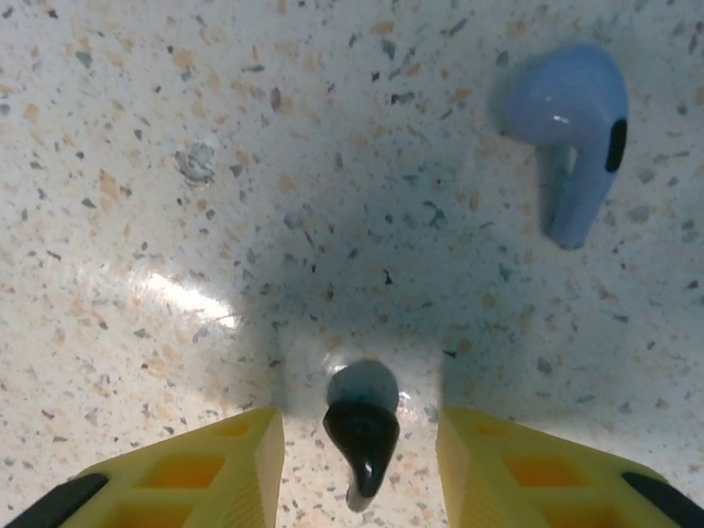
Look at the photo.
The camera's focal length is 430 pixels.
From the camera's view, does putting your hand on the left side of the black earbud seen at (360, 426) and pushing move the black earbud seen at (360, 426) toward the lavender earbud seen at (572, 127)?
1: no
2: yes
2
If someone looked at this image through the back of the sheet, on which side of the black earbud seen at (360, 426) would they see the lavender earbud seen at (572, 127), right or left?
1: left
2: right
1
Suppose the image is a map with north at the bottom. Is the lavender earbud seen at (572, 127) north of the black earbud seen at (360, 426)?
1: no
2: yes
1
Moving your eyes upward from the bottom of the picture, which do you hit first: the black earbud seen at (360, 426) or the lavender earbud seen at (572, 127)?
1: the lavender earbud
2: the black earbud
2
